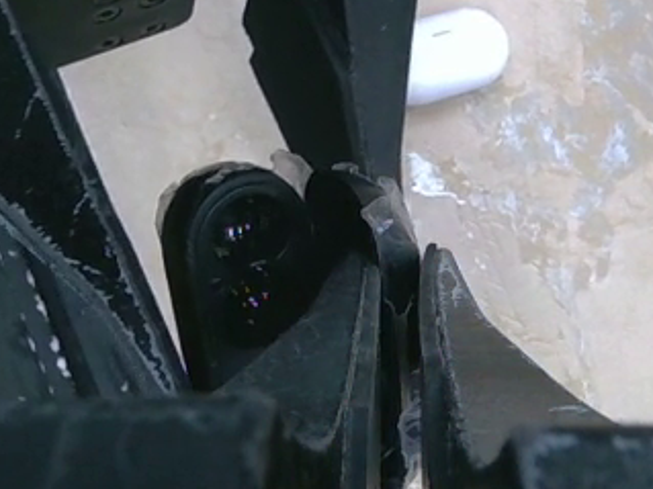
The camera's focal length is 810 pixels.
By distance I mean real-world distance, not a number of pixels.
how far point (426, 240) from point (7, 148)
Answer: Roughly 28.4 centimetres
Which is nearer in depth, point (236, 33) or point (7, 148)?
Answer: Point (7, 148)
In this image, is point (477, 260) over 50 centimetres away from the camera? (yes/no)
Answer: No
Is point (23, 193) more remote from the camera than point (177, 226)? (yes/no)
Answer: No
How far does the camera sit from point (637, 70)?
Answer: Roughly 39.9 centimetres
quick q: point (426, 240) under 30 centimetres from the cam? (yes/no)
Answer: No
